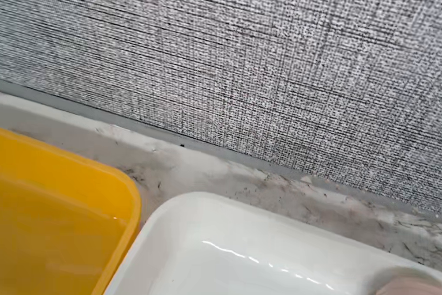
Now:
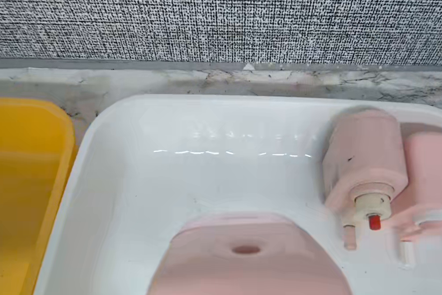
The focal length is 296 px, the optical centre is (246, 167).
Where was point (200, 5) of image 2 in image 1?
[277, 116]
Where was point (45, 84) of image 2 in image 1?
[122, 143]
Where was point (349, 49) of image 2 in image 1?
[407, 190]
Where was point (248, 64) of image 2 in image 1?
[306, 176]
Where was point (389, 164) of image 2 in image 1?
out of view
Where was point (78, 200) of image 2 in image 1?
[125, 283]
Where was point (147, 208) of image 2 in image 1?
out of view
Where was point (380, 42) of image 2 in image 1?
[441, 193]
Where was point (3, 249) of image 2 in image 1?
[39, 294]
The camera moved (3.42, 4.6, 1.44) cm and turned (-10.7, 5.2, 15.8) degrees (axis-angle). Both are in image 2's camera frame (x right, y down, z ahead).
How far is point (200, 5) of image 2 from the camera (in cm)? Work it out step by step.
Same point in image 1: (277, 116)
Lens distortion: small, but non-square pixels can throw off triangulation
Depth by eye ~ 35.9 cm
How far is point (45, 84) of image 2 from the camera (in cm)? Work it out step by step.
Same point in image 1: (122, 143)
Lens distortion: small, but non-square pixels can throw off triangulation
Depth by eye ~ 38.3 cm
